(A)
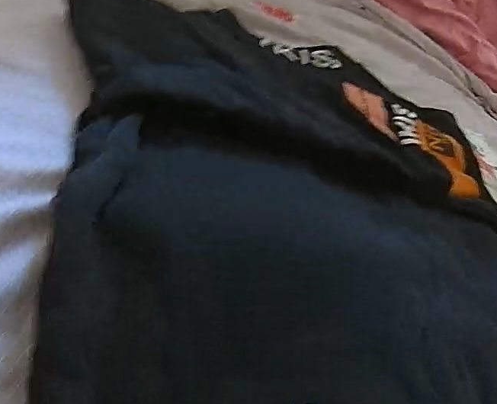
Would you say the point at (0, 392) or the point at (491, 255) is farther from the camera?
the point at (491, 255)
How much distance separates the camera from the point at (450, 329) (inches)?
about 9.3 inches
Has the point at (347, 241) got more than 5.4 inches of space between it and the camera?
yep
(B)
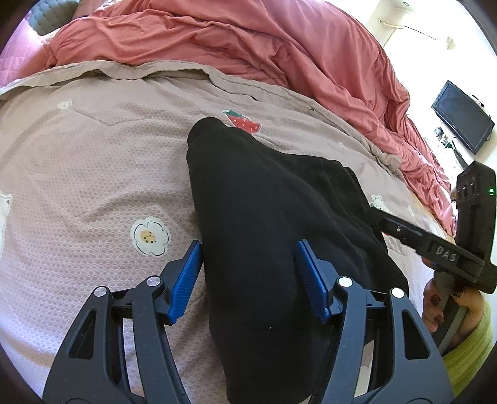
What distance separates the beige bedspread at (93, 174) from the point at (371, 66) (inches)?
about 30.8 inches
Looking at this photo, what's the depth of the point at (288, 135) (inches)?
about 12.5 inches
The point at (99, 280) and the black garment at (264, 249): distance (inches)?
about 4.8 inches
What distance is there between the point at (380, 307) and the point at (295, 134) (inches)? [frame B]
about 12.7 inches
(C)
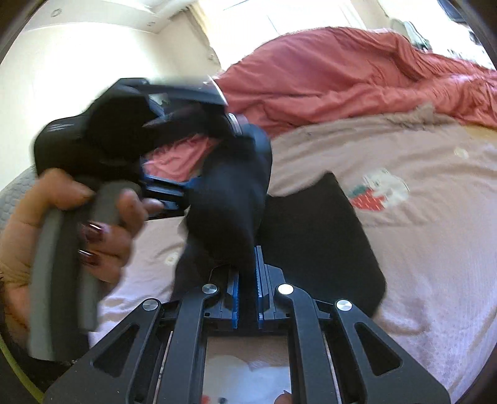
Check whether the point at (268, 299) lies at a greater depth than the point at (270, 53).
nope
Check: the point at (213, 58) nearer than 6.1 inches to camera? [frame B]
nope
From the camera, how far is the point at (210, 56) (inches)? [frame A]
about 11.8 inches
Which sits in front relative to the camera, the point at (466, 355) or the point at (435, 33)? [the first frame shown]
the point at (466, 355)
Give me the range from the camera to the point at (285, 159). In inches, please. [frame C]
about 17.6 inches
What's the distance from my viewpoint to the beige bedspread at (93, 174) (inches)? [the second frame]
about 5.7 inches
